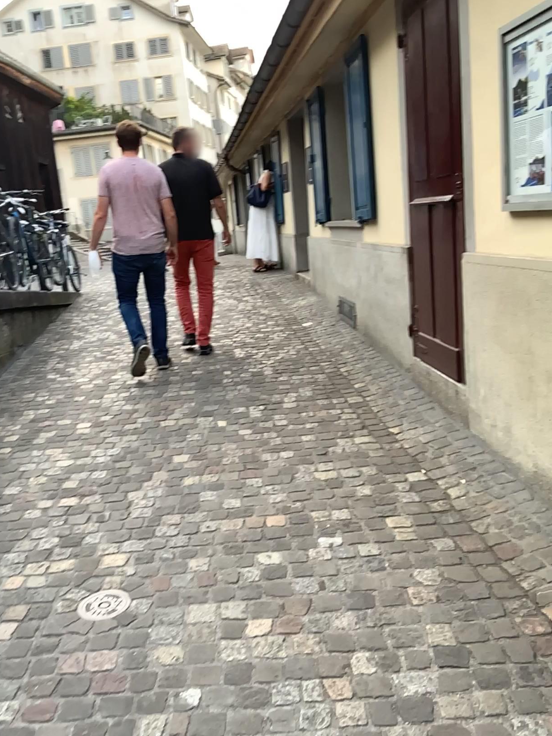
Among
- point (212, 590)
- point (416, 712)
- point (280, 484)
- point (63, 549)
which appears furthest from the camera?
point (280, 484)

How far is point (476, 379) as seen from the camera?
142 inches

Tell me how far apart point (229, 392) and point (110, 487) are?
4.97 ft

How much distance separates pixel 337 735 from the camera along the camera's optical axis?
1.92 metres

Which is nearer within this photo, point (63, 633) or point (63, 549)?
point (63, 633)

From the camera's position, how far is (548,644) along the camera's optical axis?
7.30ft

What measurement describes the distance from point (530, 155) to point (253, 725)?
7.25ft

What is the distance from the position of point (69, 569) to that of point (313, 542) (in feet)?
3.19

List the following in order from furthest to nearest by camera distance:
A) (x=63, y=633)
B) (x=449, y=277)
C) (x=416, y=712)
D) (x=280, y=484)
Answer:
(x=449, y=277)
(x=280, y=484)
(x=63, y=633)
(x=416, y=712)

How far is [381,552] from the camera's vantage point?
280 centimetres

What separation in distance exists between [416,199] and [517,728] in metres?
2.96

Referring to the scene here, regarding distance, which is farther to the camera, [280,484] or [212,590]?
[280,484]

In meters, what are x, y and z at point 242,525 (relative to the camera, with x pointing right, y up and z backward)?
(-0.14, -0.67, -3.10)

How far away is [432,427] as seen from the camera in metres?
3.98

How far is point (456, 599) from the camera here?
247 cm

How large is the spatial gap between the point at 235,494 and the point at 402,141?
253 cm

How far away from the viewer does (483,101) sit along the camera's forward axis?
3.18 metres

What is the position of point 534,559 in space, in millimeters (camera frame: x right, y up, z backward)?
(936, -692, -2638)

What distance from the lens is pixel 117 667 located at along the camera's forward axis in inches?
88.3

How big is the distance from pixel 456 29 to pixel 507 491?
2137mm

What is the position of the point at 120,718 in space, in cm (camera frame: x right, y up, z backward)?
(-44, -99, -203)

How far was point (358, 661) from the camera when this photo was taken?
7.23 feet
